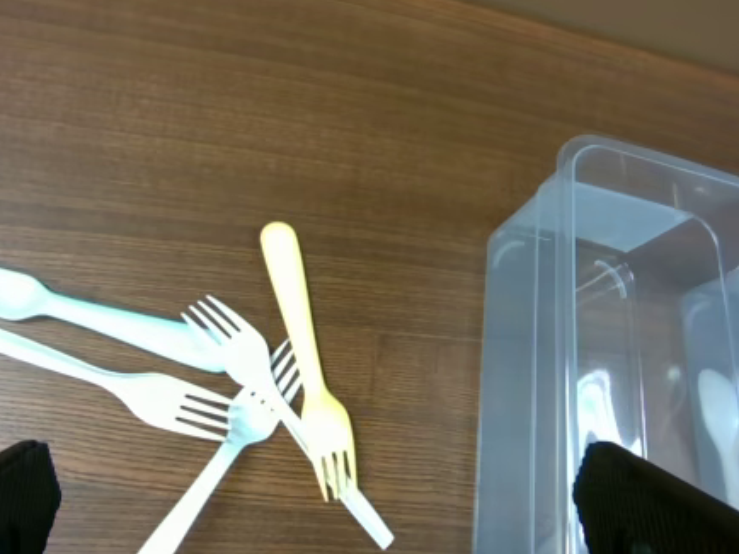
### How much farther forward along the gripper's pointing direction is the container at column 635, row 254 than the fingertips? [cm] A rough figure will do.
27 cm

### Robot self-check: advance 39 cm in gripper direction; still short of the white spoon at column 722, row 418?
no

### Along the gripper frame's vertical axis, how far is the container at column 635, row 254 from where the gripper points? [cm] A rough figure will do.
down by 8 cm

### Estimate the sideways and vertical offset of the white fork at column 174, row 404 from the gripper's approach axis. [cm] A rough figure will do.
left by 8 cm, then down by 12 cm

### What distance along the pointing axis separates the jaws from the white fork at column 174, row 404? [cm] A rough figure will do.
16 cm

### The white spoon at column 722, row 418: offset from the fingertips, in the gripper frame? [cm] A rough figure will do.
right by 25 cm, then down by 16 cm, then forward by 20 cm

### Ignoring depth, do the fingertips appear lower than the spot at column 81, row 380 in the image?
yes

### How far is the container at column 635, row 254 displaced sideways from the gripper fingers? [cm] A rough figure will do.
right by 22 cm

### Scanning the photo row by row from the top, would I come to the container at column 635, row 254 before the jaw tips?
yes

